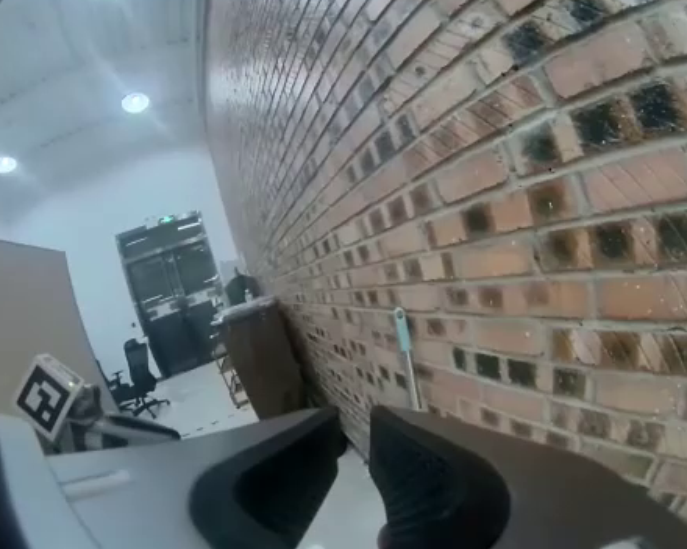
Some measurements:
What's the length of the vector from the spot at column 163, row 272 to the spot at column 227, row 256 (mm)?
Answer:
1435
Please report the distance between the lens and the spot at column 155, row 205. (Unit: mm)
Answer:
4185
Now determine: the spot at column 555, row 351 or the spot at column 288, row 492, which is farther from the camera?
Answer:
spot at column 555, row 351
